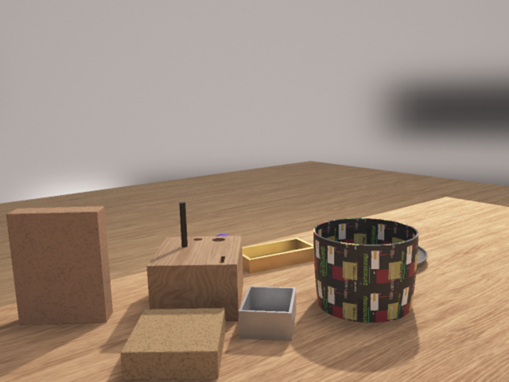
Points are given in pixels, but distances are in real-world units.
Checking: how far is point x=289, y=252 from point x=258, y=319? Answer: 272 millimetres
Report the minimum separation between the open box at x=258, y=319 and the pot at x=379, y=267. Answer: 34 millimetres
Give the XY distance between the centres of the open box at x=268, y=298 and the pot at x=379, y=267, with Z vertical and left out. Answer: 150 millimetres
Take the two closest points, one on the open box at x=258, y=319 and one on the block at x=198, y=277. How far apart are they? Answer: 9 millimetres
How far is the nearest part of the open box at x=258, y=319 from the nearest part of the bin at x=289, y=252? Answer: 147 millimetres
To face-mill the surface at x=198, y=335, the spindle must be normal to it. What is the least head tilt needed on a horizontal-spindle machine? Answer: 90°
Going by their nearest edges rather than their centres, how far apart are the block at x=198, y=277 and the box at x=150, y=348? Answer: 29 millimetres
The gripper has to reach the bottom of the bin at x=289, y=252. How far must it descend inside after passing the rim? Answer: 20 millimetres
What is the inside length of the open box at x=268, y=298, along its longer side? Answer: 75 millimetres
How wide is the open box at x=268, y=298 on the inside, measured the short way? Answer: 58 millimetres
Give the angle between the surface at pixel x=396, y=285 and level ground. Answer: 87°
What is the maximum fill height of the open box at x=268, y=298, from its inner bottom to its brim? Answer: 33 millimetres
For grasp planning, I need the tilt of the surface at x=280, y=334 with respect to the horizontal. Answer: 90°
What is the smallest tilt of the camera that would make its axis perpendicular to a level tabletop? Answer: 79°
